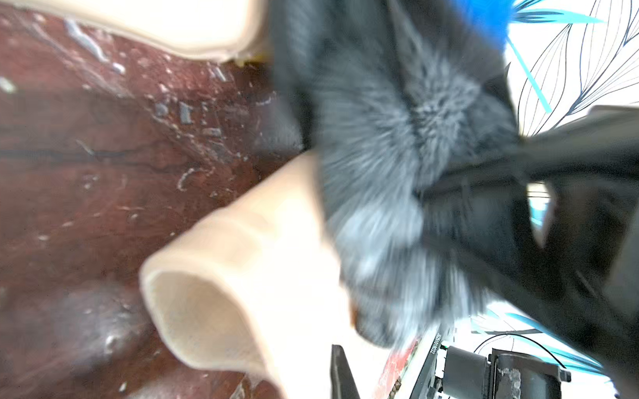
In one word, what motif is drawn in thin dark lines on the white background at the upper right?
Leaves
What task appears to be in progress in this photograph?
Handling a dark, fuzzy object
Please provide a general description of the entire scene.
A blurred, dark grey fuzzy object is near black gripper parts, above a glossy reddish-brown surface. A hollow cream-coloured item with an open end lies beneath it, and another cream-coloured item is partly visible at the upper left. A white area with dark line drawings and blue accents appears on the right.
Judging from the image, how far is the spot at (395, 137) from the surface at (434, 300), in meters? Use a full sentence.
A straight line from the spot at (395, 137) to the surface at (434, 300) would be 0.068 meters long.
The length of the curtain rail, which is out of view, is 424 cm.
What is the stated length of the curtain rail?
424 cm
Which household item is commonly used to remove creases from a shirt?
A clothes iron
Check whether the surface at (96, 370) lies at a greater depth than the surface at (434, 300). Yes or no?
no
